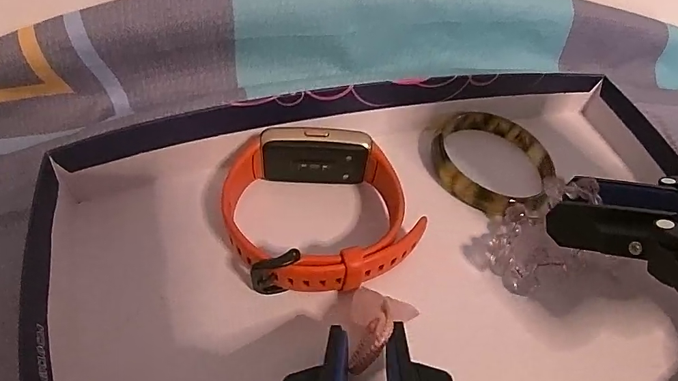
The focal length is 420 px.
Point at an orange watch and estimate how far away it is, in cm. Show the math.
Pixel: (300, 154)
Endpoints: (235, 252), (390, 164)
Size in pixels = √((390 − 235)² + (252 − 164)²) = 178 px
True size ≈ 6.5 cm
Depth = focal length × true size / size in pixels = 420 × 6.5 / 178 = 15.3 cm
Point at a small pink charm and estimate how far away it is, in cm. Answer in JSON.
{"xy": [377, 312], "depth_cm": 12.7}
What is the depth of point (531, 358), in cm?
13.9
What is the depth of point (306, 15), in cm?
20.9
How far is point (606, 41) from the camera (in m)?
0.30
